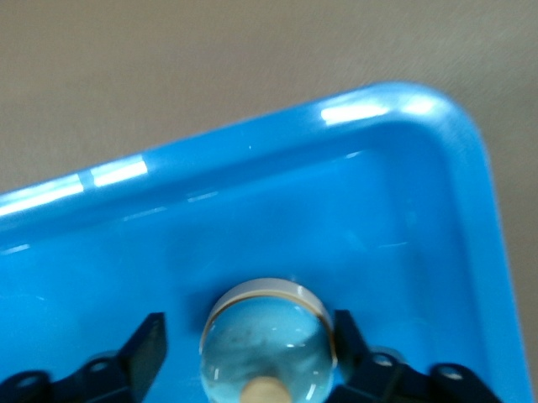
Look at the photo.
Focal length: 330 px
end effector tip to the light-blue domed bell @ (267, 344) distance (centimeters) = 5
